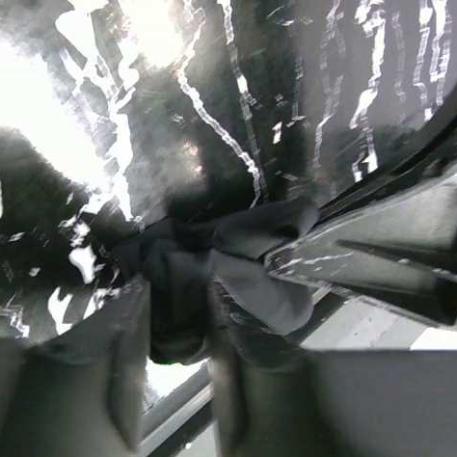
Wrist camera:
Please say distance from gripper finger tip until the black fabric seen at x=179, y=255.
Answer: The Euclidean distance from the gripper fingertips to the black fabric seen at x=179, y=255 is 0.016 metres.
